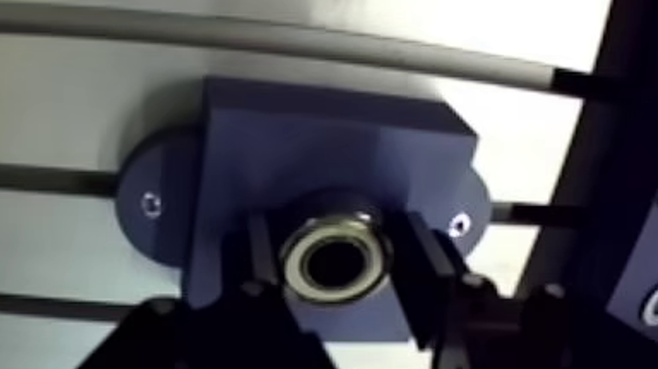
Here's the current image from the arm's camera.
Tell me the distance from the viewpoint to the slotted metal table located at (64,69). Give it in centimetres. about 17.0 cm
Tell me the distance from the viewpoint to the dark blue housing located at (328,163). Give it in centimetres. about 17.5 cm
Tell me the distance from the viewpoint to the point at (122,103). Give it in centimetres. about 17.9 cm
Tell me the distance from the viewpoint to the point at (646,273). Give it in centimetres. about 25.3 cm
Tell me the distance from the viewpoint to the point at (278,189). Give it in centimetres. about 17.5 cm
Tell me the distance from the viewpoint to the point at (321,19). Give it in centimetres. about 17.9 cm
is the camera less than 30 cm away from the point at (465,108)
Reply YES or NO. YES
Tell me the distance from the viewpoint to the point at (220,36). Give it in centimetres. about 18.1 cm
